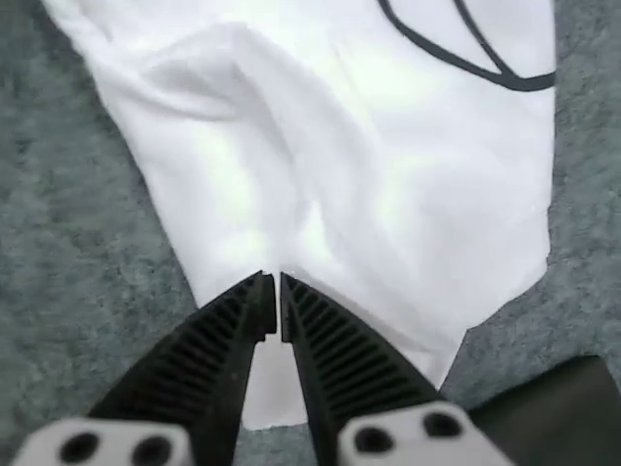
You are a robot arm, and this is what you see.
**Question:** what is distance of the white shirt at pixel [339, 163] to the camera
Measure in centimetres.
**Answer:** 13.7 centimetres

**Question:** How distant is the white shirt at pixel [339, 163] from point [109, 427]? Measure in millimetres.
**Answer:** 93 millimetres

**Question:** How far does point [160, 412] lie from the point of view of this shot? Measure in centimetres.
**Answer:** 8.1 centimetres

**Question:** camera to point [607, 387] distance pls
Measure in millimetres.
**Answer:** 202 millimetres

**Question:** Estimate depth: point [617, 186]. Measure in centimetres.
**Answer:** 17.2 centimetres

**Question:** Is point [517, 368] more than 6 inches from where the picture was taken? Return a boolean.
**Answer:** true

